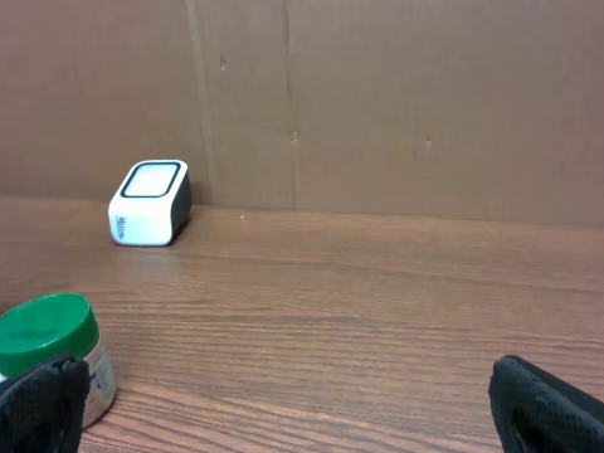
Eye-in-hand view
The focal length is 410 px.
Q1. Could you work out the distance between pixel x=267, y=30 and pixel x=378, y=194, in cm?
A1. Roughly 28.1cm.

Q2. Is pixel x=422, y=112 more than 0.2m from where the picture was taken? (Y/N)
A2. Y.

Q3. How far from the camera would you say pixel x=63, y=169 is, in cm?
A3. Roughly 75.6cm.

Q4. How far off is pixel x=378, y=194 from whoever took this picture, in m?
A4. Roughly 0.620m.

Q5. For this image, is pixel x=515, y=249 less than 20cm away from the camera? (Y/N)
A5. N.

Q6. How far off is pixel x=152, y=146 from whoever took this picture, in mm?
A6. Roughly 680mm.

